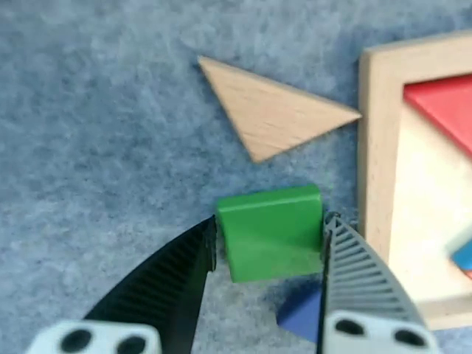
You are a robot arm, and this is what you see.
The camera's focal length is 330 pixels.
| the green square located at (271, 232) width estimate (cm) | 3.4 |
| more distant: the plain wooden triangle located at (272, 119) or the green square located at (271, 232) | green square |
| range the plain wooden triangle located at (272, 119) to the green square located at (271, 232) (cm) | 4.2 |
